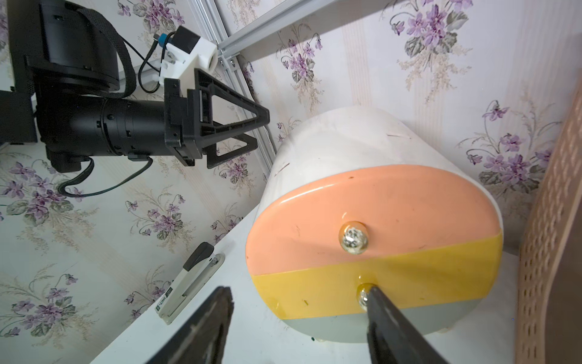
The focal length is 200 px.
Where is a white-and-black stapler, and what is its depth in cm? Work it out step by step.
Pixel: (188, 284)
Edges: (178, 274), (198, 291)
Size in the image = √((198 - 178)² + (291 - 274)²) = 26 px
True size ≈ 5.5 cm
Distance from the camera = focal length · true size / size in the image = 200 · 5.5 / 26 = 42.3 cm
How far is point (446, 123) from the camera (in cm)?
33.0
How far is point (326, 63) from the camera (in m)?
0.413
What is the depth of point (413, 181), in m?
0.134
